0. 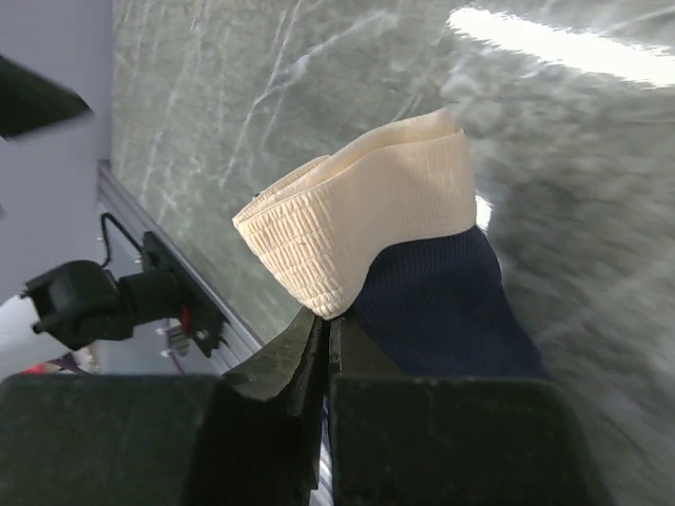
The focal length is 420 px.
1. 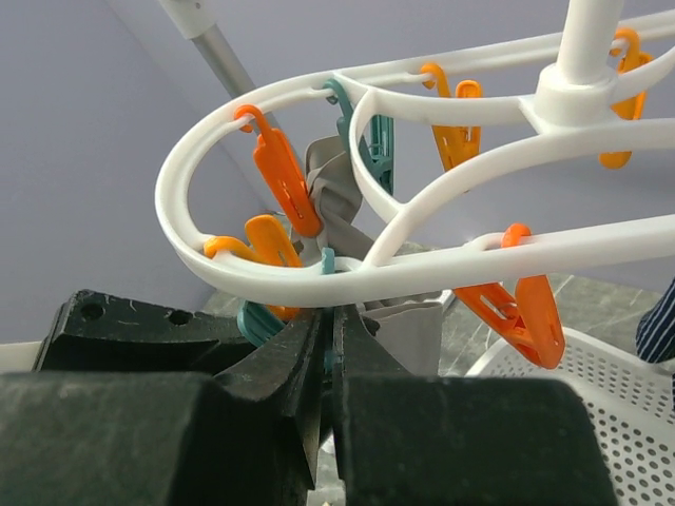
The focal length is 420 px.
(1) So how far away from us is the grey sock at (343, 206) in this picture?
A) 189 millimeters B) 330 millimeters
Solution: A
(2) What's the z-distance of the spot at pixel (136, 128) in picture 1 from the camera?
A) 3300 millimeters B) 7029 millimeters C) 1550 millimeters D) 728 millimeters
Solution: D
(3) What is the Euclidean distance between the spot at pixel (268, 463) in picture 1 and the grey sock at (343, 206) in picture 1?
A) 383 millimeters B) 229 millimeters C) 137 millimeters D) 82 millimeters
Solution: C
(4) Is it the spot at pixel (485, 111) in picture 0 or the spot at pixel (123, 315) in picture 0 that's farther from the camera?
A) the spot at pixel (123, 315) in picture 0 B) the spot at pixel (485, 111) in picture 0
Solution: A
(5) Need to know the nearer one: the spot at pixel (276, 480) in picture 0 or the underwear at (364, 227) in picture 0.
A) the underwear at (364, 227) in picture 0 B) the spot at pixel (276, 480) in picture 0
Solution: B
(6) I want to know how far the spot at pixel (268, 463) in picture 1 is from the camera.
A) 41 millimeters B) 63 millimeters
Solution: B
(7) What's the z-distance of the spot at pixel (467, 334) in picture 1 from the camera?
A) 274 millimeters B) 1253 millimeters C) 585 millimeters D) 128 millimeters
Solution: C
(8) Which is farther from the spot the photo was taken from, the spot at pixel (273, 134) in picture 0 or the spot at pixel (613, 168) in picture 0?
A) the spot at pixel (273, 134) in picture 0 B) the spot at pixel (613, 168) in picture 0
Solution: A
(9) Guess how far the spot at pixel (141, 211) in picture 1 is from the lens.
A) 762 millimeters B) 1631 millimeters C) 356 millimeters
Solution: A
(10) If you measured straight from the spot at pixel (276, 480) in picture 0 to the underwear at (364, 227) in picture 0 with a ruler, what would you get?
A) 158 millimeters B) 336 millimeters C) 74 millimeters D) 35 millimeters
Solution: C
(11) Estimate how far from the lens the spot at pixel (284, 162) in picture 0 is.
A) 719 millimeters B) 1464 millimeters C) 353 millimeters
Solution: C
